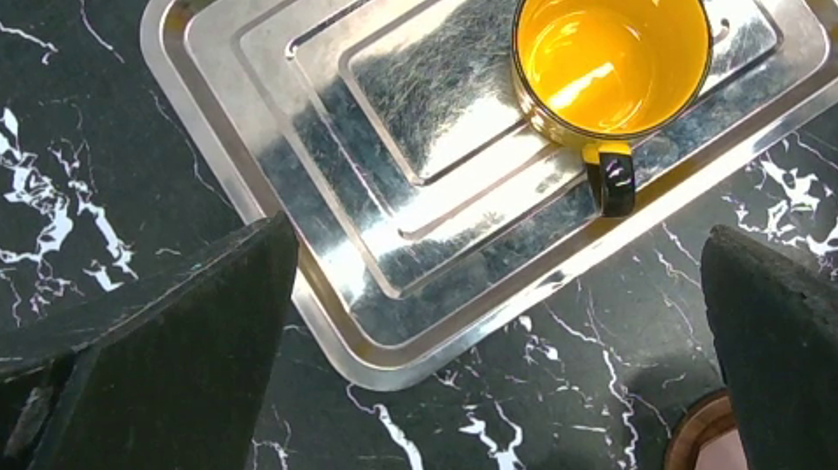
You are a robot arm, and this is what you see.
**Along the approach direction, how far must the gripper still advance to reach the yellow cup at [610, 34]?
A) 21 centimetres
B) 33 centimetres
C) 49 centimetres
D) 75 centimetres**
A

**Are my finger tips less than 10 centimetres off from the rectangular steel tray at [326, 55]?
A) No
B) Yes**
A

**Quick one: lateral offset from the jaws to the yellow cup at [610, 34]?
A) left 6 centimetres
B) right 6 centimetres**
B

